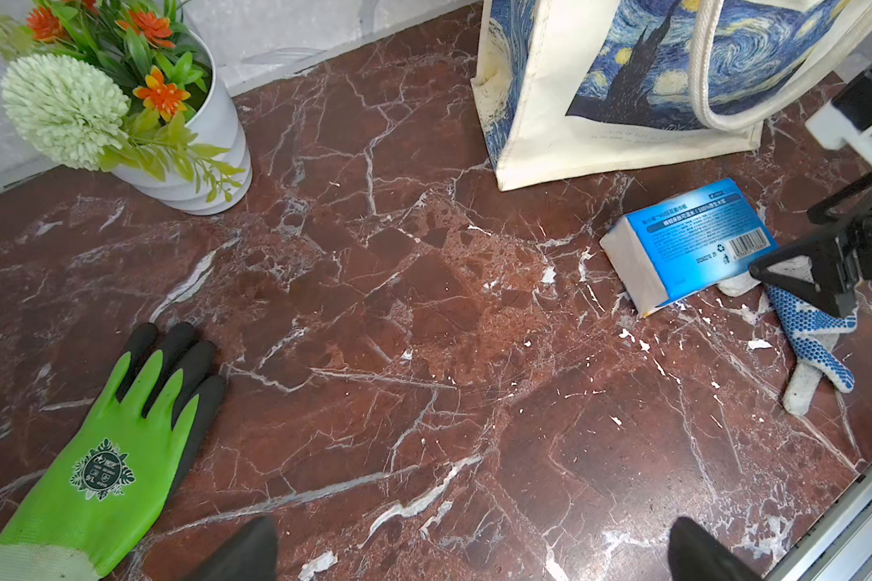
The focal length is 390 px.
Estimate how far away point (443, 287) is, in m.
0.409
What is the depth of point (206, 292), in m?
0.382
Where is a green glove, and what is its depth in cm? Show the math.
Position in the image: (94, 503)
Endpoints: (51, 464), (150, 527)
Apparent size = √((150 − 51)² + (527 − 464)²) = 117 px
Actual size ≈ 9.3 cm
Distance from the camera = focal length × actual size ÷ apparent size = 390 × 9.3 ÷ 117 = 31.0 cm
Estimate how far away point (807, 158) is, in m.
0.516
